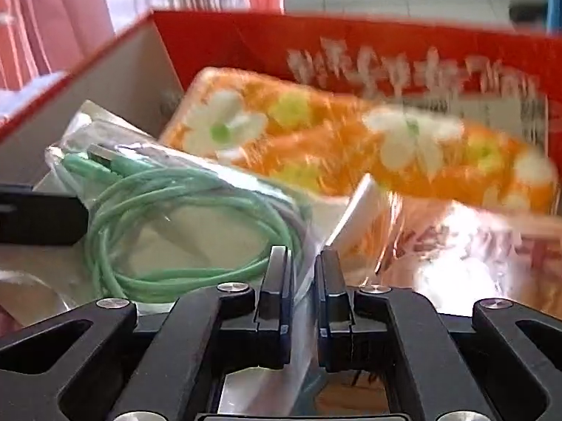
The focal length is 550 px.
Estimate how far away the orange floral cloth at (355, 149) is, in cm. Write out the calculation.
Physical span ≈ 16.8 cm
Opposite edges: (178, 110), (558, 194)
Span in the image = √((558 - 178)² + (194 - 110)²) = 389 px
Depth = focal length · physical span / span in the image = 550 · 16.8 / 389 = 23.8 cm
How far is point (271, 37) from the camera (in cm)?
30.1
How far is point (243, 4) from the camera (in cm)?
91.3
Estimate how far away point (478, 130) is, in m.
0.227
